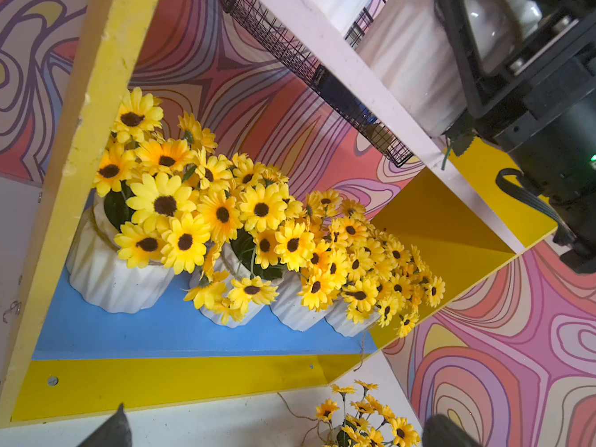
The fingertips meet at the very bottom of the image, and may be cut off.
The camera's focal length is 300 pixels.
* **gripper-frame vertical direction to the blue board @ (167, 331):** down
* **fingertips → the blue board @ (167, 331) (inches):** 9.1
